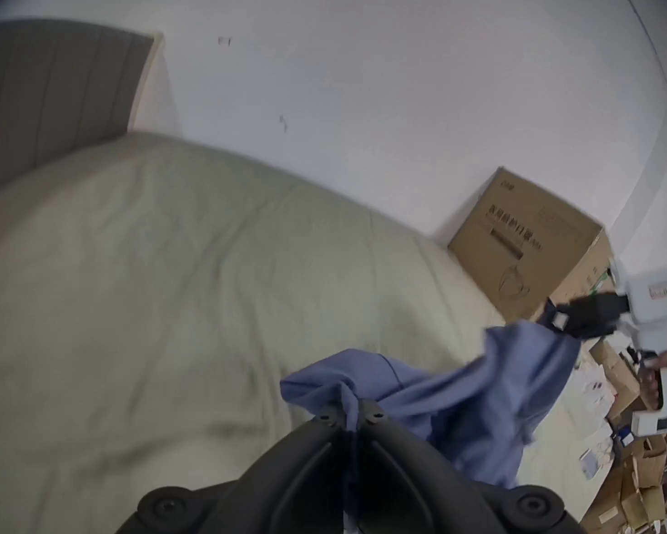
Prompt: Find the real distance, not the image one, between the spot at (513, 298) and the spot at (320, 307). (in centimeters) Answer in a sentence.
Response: As the crow flies, the spot at (513, 298) to the spot at (320, 307) is 79.9 cm.

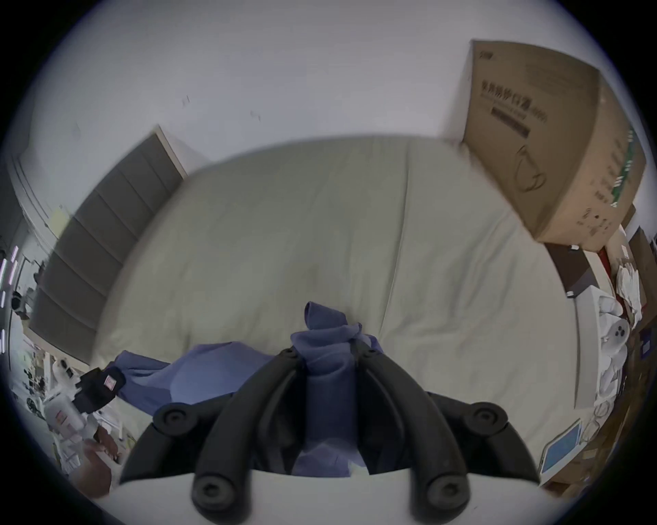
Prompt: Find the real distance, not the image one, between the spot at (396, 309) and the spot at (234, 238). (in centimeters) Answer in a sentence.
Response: As the crow flies, the spot at (396, 309) to the spot at (234, 238) is 40.4 cm.

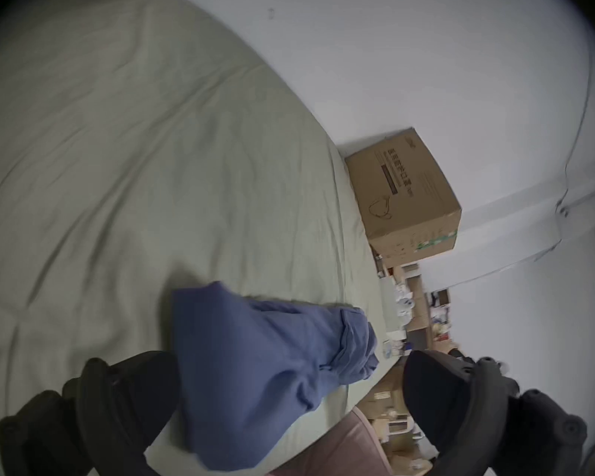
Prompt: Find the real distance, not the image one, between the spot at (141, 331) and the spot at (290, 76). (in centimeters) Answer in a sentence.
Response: As the crow flies, the spot at (141, 331) to the spot at (290, 76) is 105.8 cm.

